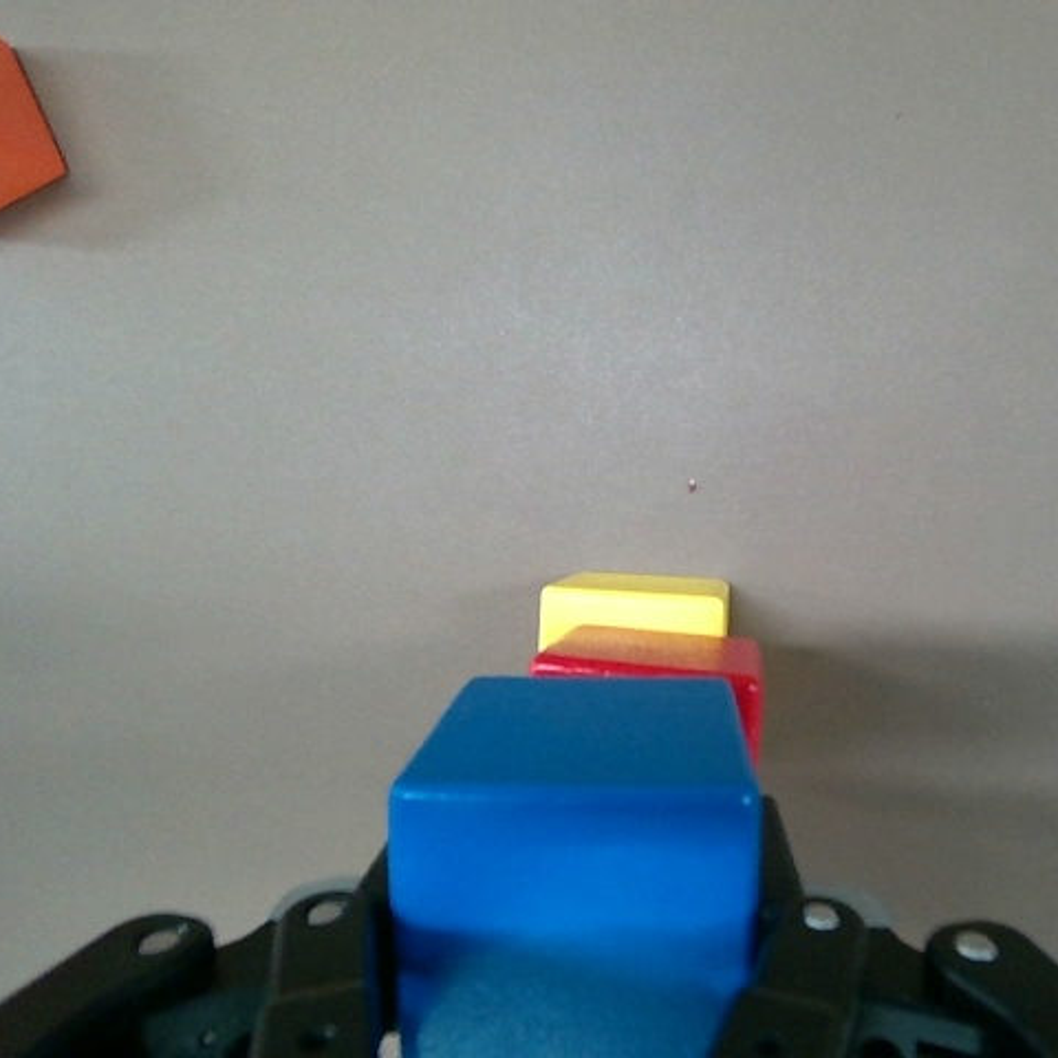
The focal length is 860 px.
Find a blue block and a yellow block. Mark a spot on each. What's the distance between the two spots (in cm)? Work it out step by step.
Blue block: pixel (576, 816), depth ≈ 11.4 cm
Yellow block: pixel (624, 600), depth ≈ 22.8 cm
Difference across the image ≈ 2.0 cm
Depth difference = 22.8 - 11.4 = 11.4 cm
Straight-line distance = sqrt(difference across the image^2 + depth difference^2) = sqrt(2.0^2 + 11.4^2) = 11.6 cm
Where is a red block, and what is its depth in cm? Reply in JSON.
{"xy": [591, 651], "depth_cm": 19.8}
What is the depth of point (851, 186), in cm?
26.2
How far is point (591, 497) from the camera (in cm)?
27.6
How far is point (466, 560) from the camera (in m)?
0.281
